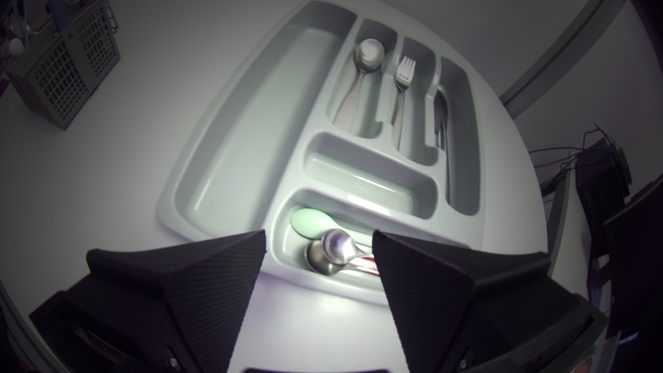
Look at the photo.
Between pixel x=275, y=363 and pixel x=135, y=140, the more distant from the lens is pixel x=135, y=140.
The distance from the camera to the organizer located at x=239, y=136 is 22.1 cm.
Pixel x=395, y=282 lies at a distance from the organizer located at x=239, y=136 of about 19.3 cm.
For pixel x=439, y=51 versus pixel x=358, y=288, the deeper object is pixel x=439, y=51.
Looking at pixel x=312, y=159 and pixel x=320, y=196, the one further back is pixel x=312, y=159.
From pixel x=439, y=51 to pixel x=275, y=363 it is 44.4 cm.
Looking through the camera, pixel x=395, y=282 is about 8.6 cm away.
